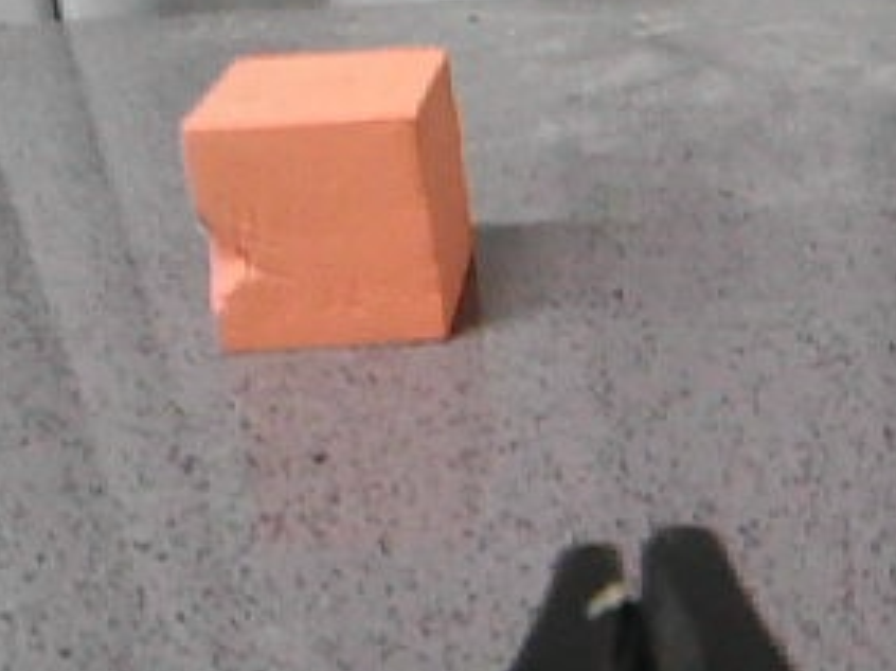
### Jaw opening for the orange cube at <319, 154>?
7.2 centimeters

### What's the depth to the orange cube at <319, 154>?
38.5 centimeters

